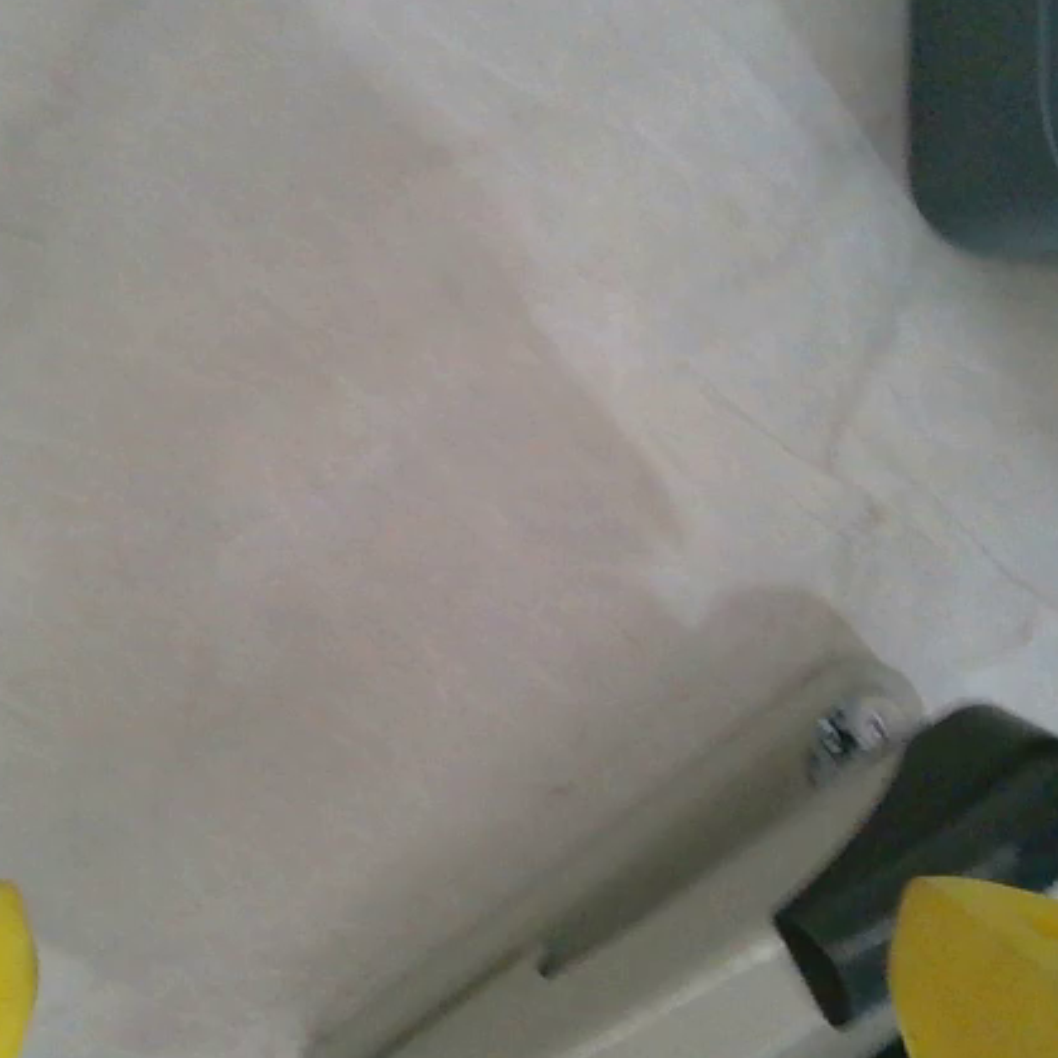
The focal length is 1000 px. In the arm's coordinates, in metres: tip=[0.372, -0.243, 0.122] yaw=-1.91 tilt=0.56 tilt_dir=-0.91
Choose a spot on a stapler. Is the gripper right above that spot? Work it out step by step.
Stapler: pixel (660, 1008)
Where the gripper would land: (289, 752)
Error right in the image ~ 0.060 m
Error up in the image ~ -0.043 m
Image right, in the arm's axes = (cos(yaw), sin(yaw)) = (cos(-1.91), sin(-1.91)) = (-0.333, -0.943)
Image up, in the arm's axes = (-sin(yaw), cos(yaw)) = (0.943, -0.333)
Move = error right * image right + error up * image up = 0.060 * (-0.333, -0.943) + (-0.043) * (0.943, -0.333) = (-0.061, -0.042) m
Goal = tip + move = (0.372, -0.243) + (-0.061, -0.042) = (0.311, -0.285) m
Distance to move = sqrt((-0.061)**2 + (-0.042)**2) = 0.074 m
Lined up (within 0.02 m)? 0.074 >= 0.02, so no
